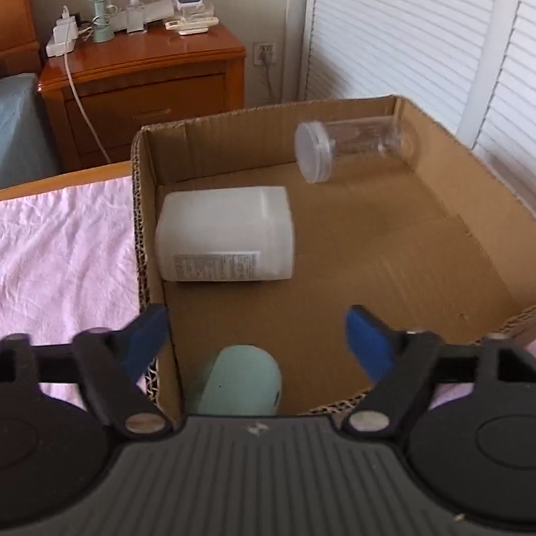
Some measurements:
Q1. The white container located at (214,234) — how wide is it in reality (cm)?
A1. About 8.2 centimetres, judging by the image.

